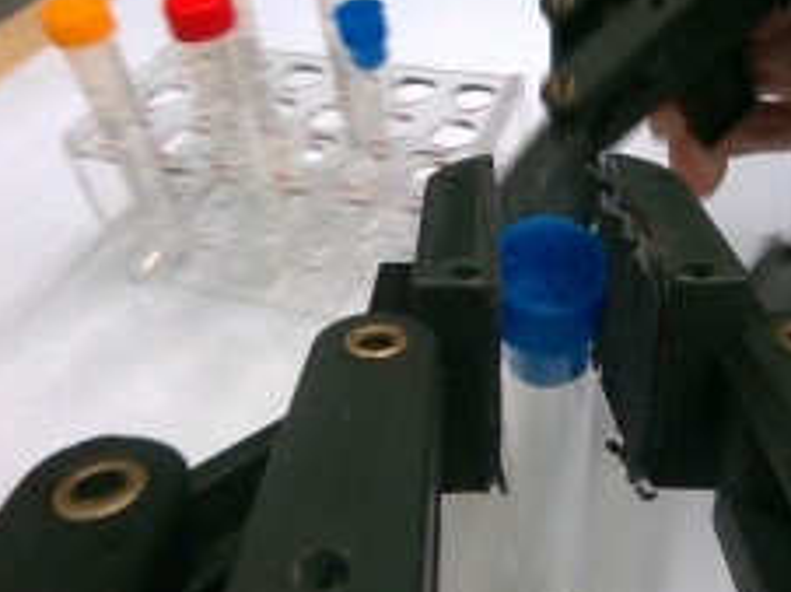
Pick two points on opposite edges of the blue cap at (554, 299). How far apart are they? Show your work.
Real size ≈ 2.0 cm
Endpoints: (554, 218), (554, 383)
Size in the image = 383 − 218 = 165 px
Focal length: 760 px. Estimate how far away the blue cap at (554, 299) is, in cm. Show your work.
Depth = focal length × real size ÷ size in the image = 760 × 2.0 ÷ 165 = 9.2 cm
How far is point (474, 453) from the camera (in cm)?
8.0
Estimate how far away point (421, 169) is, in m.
0.259
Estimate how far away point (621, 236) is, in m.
0.086
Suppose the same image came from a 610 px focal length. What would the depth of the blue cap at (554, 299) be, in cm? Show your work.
Depth = focal length × real size ÷ size in the image = 610 × 2.0 ÷ 165 = 7.4 cm
